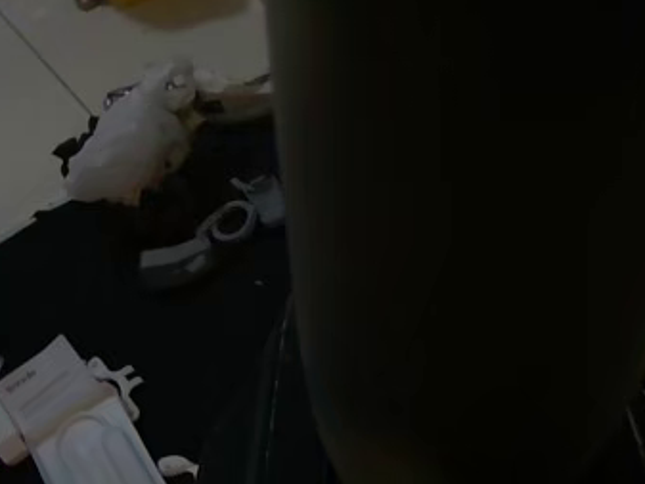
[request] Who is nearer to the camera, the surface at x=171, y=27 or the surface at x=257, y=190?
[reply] the surface at x=257, y=190
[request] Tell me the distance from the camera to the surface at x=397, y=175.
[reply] 5.0 centimetres
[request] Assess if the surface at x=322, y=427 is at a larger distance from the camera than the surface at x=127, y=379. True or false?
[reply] false
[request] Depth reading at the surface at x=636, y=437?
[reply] 7.0 centimetres
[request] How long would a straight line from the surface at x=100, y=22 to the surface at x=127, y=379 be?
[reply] 38.7 centimetres
